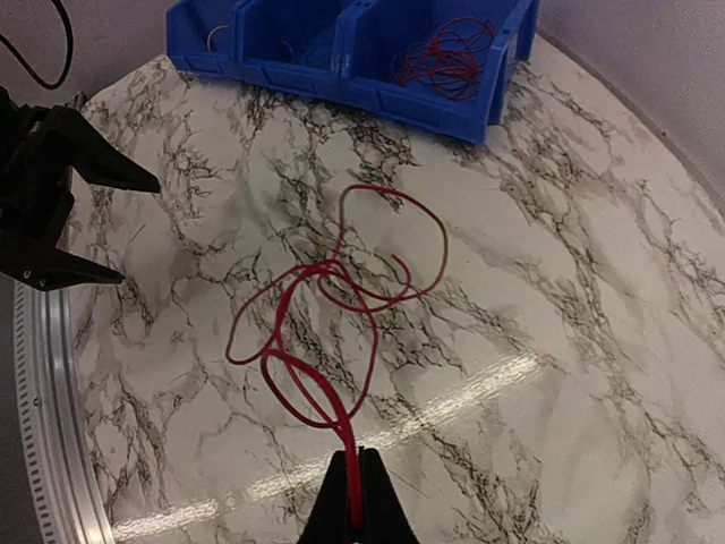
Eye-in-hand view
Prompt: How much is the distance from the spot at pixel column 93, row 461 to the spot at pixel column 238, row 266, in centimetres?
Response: 25.2 centimetres.

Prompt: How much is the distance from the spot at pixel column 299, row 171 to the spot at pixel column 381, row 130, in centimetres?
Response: 9.7 centimetres.

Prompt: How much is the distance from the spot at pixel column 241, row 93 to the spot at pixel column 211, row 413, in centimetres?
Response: 39.6 centimetres.

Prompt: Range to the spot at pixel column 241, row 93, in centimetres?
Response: 47.2 centimetres.

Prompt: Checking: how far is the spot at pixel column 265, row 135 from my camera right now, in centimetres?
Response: 42.6 centimetres.

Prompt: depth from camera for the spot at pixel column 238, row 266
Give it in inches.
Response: 14.0 inches.

